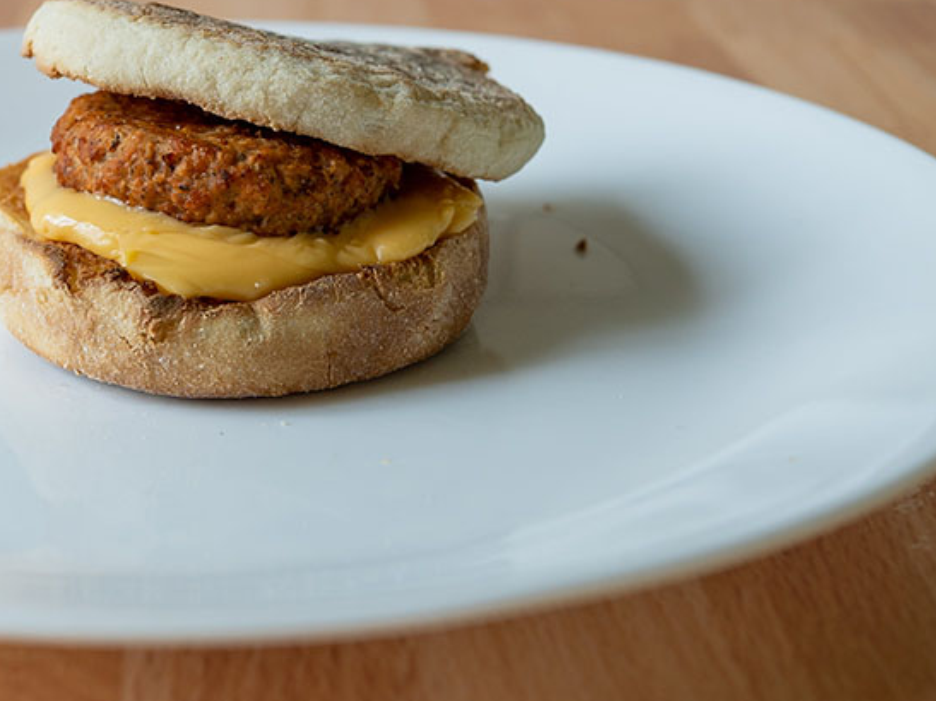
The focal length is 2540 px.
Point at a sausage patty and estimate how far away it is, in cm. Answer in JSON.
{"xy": [214, 166], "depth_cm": 43.5}
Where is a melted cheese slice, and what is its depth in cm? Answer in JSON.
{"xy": [242, 247], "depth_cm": 43.7}
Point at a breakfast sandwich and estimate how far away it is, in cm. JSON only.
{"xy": [245, 204], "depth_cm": 43.6}
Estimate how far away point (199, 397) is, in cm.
43.5
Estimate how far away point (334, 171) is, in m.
0.440
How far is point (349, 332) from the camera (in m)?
0.437
